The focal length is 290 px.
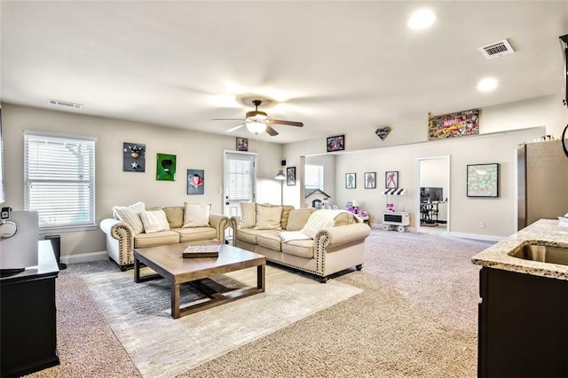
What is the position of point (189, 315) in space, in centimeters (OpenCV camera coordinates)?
(-89, 119, 271)

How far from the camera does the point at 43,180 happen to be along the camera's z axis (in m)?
4.41

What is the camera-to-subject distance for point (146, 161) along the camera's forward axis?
5.44 m

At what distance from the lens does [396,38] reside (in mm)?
2338

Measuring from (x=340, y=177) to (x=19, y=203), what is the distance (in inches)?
327

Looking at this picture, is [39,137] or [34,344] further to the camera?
[39,137]

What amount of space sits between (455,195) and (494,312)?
6.84 m

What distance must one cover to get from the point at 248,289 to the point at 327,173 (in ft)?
23.7

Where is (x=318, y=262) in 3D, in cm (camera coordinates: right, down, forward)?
(44, 94, 368)

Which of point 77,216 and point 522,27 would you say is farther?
point 77,216

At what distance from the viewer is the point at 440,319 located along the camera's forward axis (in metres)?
2.62

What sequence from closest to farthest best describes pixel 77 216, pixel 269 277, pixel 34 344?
pixel 34 344 < pixel 269 277 < pixel 77 216

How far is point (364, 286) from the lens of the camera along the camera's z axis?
3525 millimetres

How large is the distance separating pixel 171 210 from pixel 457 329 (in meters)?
4.57

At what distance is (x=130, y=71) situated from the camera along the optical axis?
3.01m

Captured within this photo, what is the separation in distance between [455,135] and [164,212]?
499 centimetres

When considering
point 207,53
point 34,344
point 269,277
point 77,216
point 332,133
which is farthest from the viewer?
point 332,133

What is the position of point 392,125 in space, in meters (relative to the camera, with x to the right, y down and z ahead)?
(1.99, -1.16, 5.27)

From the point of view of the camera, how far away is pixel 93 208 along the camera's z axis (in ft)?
15.9

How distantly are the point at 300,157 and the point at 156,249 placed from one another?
4.48 meters

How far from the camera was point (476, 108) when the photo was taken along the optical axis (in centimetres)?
430

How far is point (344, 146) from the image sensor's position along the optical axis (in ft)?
20.0

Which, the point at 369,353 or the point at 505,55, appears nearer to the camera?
the point at 369,353
